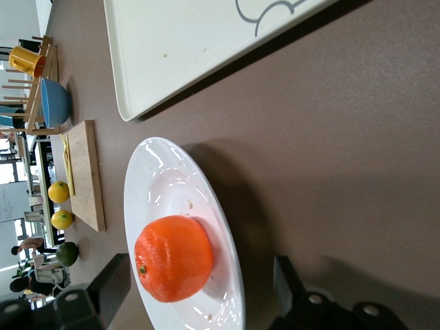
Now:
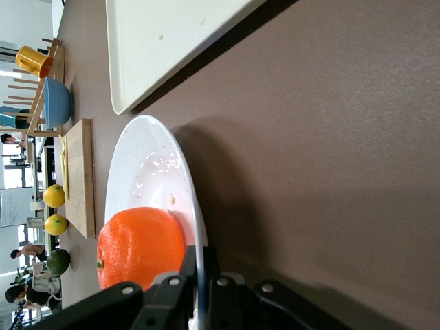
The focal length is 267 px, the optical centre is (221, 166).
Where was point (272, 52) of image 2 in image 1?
[266, 84]
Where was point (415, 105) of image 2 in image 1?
[369, 138]
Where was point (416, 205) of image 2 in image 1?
[371, 207]
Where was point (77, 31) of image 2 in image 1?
[70, 32]
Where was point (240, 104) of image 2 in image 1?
[241, 123]
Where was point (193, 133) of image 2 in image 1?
[200, 142]
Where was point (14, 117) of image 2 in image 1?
[10, 117]
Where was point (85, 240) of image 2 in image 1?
[95, 233]
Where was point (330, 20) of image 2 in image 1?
[310, 67]
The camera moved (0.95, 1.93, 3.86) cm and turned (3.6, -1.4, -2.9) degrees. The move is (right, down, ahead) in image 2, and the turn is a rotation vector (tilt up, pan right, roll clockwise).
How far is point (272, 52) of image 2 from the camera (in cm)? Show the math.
Same point in image 1: (266, 84)
Lens distortion: small
Corrected for the turn = (266, 84) rotated by (-3.6, 1.4, 2.9) degrees = (276, 104)
Shift in y = 104 - 52 = 52 px
Pixels from centre = 104 - 166 = -62 px
Depth = (focal length * move down - pixels from centre * move ahead) / shift = (267 * 1.93 - (-62) * 3.86) / 52 = (515.31 - (-239.32)) / 52 = 754.63 / 52 = 14.5 cm
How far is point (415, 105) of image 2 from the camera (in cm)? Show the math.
Same point in image 1: (369, 138)
Lens distortion: small
Corrected for the turn = (369, 138) rotated by (-3.6, 1.4, 2.9) degrees = (378, 162)
Shift in y = 162 - 105 = 57 px
Pixels from centre = 162 - 166 = -4 px
Depth = (focal length * move down - pixels from centre * move ahead) / shift = (267 * 1.93 - (-4) * 3.86) / 57 = (515.31 - (-15.44)) / 57 = 530.75 / 57 = 9.3 cm
